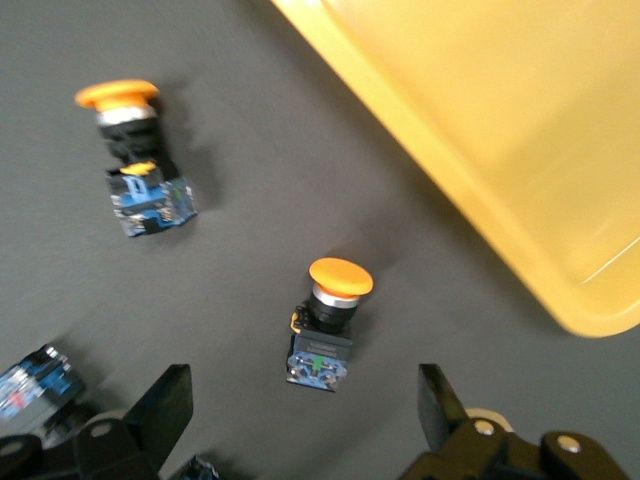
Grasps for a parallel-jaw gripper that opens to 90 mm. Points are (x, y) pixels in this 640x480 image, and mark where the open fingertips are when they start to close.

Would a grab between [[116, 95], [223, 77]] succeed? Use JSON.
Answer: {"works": false, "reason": "finger_hits_object"}

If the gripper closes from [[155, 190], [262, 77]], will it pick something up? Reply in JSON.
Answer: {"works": false, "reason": "finger_hits_object"}

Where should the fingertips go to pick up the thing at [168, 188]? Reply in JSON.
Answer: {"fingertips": [[104, 169], [191, 150]]}

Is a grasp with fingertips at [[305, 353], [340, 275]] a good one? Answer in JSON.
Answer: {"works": false, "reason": "too_narrow"}

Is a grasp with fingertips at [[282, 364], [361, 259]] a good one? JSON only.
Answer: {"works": true}

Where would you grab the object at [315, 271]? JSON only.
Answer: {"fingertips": [[276, 304], [366, 326]]}

